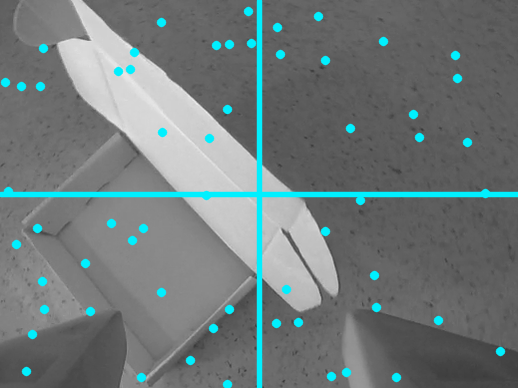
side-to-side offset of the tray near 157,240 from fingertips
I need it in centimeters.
6.0 left
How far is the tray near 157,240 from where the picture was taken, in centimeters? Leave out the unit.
31.7
